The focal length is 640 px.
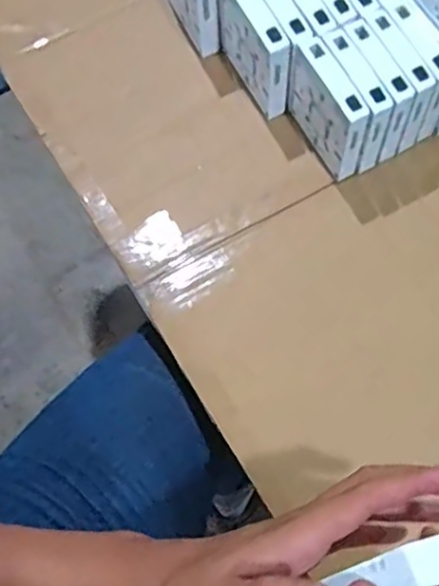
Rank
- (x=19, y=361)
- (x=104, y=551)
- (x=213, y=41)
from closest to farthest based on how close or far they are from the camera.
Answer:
(x=104, y=551)
(x=213, y=41)
(x=19, y=361)

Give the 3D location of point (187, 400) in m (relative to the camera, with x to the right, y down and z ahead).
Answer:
(-0.029, 0.098, 0.580)

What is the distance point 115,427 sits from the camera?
54.2 centimetres

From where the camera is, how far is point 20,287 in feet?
4.510

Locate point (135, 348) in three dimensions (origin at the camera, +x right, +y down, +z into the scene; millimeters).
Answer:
(-80, 55, 631)

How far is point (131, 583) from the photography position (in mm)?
320

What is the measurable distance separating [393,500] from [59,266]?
115.7cm

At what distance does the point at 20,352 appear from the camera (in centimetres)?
135.0

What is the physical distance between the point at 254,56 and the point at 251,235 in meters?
0.156

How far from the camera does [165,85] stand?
26.14 inches

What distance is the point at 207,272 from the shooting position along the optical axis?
0.590 metres

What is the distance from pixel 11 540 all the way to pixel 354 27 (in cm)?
48.1

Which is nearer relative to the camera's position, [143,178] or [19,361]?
[143,178]

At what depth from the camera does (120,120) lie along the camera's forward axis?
2.134 ft

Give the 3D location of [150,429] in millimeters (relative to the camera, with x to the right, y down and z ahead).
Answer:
(-60, 120, 556)

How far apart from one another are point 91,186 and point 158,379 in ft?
0.620

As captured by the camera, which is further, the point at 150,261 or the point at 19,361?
the point at 19,361

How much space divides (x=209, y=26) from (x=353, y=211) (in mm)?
218

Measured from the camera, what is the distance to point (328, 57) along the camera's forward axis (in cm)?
56.3

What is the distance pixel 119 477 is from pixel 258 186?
0.287m

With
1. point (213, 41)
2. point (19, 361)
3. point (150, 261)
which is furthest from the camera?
point (19, 361)

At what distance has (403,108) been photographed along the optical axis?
21.69 inches

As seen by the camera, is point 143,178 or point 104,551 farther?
point 143,178
